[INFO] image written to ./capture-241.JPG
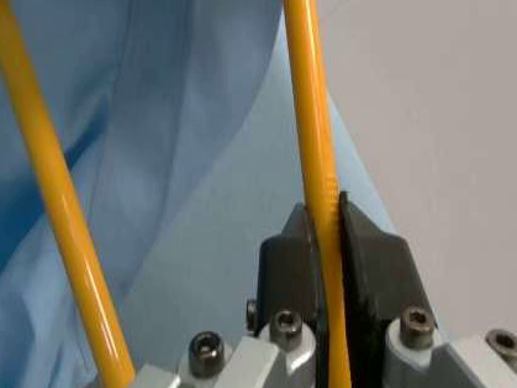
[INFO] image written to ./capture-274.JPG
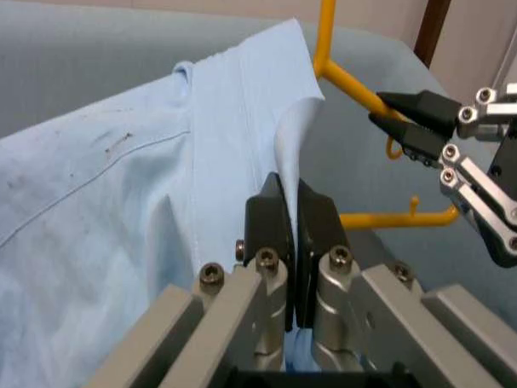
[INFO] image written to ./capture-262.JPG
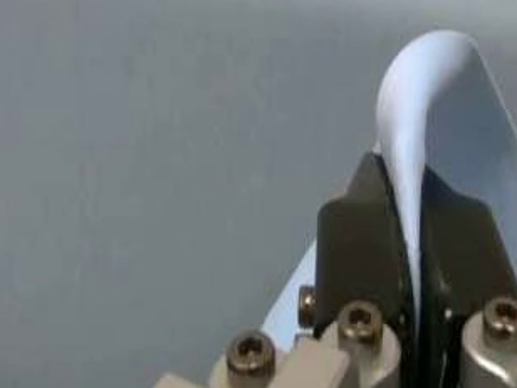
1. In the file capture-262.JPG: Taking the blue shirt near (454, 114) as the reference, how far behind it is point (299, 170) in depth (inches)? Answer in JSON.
{"result_in": 14.7}
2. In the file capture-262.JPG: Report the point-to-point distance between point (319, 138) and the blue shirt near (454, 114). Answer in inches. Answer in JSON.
{"result_in": 14.4}
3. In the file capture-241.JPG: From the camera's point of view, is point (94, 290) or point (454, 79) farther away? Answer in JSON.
{"result": "point (454, 79)"}
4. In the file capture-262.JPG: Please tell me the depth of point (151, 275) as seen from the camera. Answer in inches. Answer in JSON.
{"result_in": 21.1}
